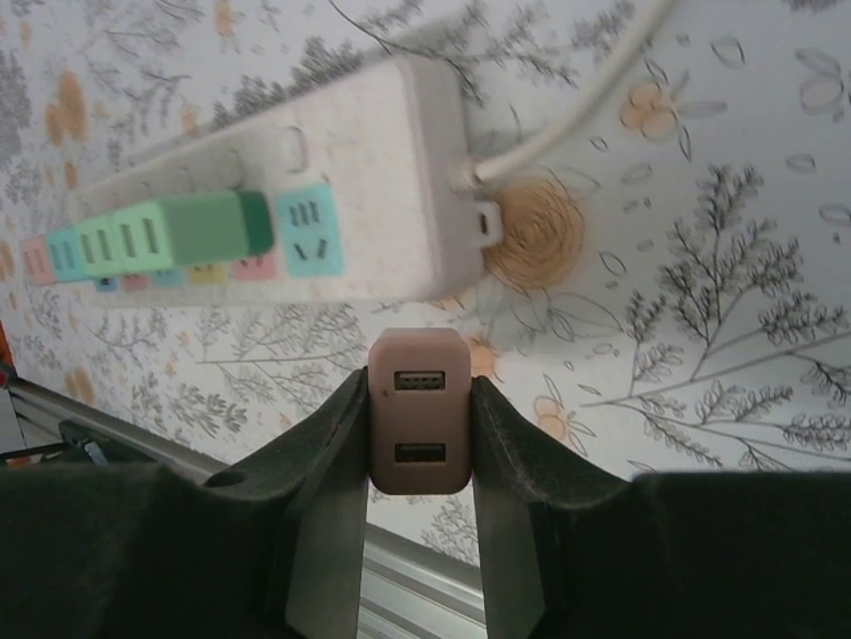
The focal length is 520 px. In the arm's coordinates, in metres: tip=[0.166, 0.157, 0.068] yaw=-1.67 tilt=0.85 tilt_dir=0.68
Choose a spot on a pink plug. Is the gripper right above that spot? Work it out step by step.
Pink plug: at (419, 426)
Where the gripper would land: (522, 334)
Error right in the image ≈ 0.014 m (measured parallel to the ground, though from here the point appears left of the landing spot)
Error up in the image ≈ -0.001 m
Image right, in the arm's axes = (cos(yaw), sin(yaw)) = (cos(-1.67), sin(-1.67)) = (-0.099, -0.995)
Image up, in the arm's axes = (-sin(yaw), cos(yaw)) = (0.995, -0.099)
Move = error right · image right + error up · image up = 0.014 · (-0.099, -0.995) + (-0.001) · (0.995, -0.099) = (-0.002, -0.014) m
Target = tip + move = (0.166, 0.157) + (-0.002, -0.014) = (0.164, 0.143) m
Distance to move = √((-0.002)² + (-0.014)²) = 0.014 m
Lined up (within 0.02 m)? 0.014 < 0.02, so yes
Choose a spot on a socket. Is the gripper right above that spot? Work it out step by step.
Socket: at (386, 140)
Where the gripper would land: (522, 334)
Error right in the image ≈ -0.036 m
Error up in the image ≈ 0.067 m
Image right, in the arm's axes = (cos(yaw), sin(yaw)) = (cos(-1.67), sin(-1.67)) = (-0.099, -0.995)
Image up, in the arm's axes = (-sin(yaw), cos(yaw)) = (0.995, -0.099)
Move = error right · image right + error up · image up = -0.036 · (-0.099, -0.995) + 0.067 · (0.995, -0.099) = (0.070, 0.029) m
Target = tip + move = (0.166, 0.157) + (0.070, 0.029) = (0.236, 0.186) m
Distance to move = √(0.070² + 0.029²) = 0.076 m
Lined up (within 0.02 m)? 0.076 ≥ 0.02, so no
